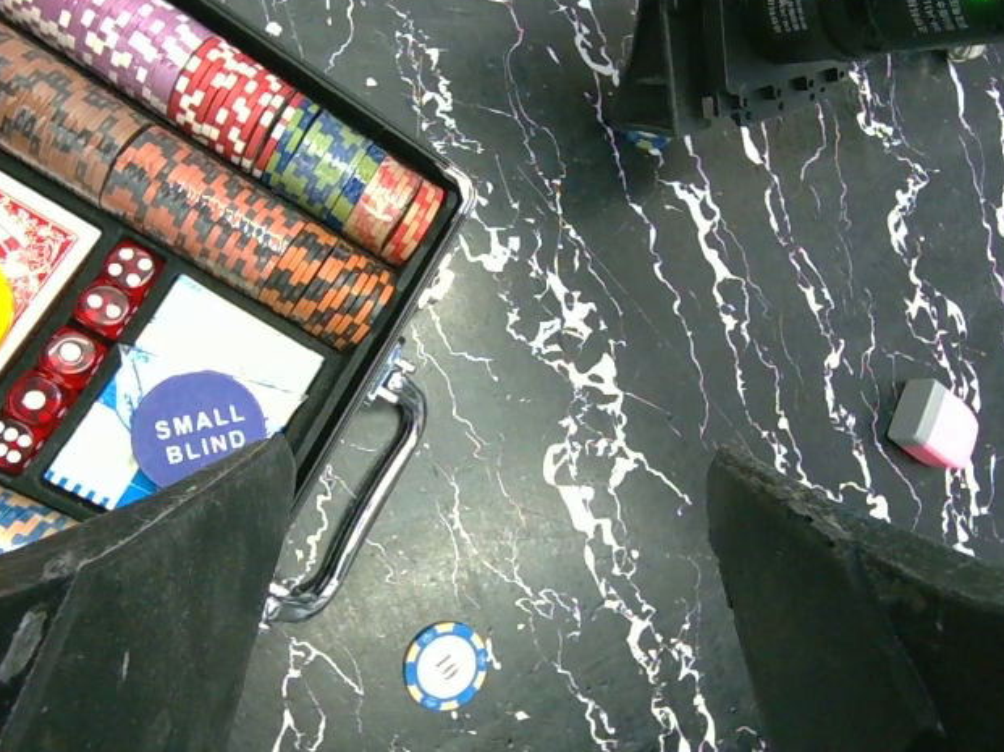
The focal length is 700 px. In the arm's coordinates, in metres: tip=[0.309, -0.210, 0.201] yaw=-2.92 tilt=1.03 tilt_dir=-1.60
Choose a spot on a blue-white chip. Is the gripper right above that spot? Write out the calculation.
Blue-white chip: at (448, 650)
Going straight down, the gripper lands at: (346, 448)
Gap right in the picture ≈ 0.050 m
Gap up in the picture ≈ -0.094 m
Picture right, in the arm's axes = (cos(yaw), sin(yaw)) = (cos(-2.92), sin(-2.92)) = (-0.976, -0.220)
Picture up, in the arm's axes = (-sin(yaw), cos(yaw)) = (0.220, -0.976)
Move = gap right × picture right + gap up × picture up = 0.050 × (-0.976, -0.220) + (-0.094) × (0.220, -0.976) = (-0.069, 0.081) m
New position = tip + move = (0.309, -0.210) + (-0.069, 0.081) = (0.240, -0.129) m
Distance to move = √((-0.069)² + 0.081²) = 0.106 m
Lined up (within 0.02 m)? 0.106 ≥ 0.02, so no
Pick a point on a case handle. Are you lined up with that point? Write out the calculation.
Case handle: at (296, 602)
Going straight down, the gripper lands at: (346, 448)
Gap right in the picture ≈ -0.021 m
Gap up in the picture ≈ -0.063 m
Picture right, in the arm's axes = (cos(yaw), sin(yaw)) = (cos(-2.92), sin(-2.92)) = (-0.976, -0.220)
Picture up, in the arm's axes = (-sin(yaw), cos(yaw)) = (0.220, -0.976)
Move = gap right × picture right + gap up × picture up = -0.021 × (-0.976, -0.220) + (-0.063) × (0.220, -0.976) = (0.007, 0.066) m
New position = tip + move = (0.309, -0.210) + (0.007, 0.066) = (0.316, -0.144) m
Distance to move = √(0.007² + 0.066²) = 0.066 m
Lined up (within 0.02 m)? 0.066 ≥ 0.02, so no
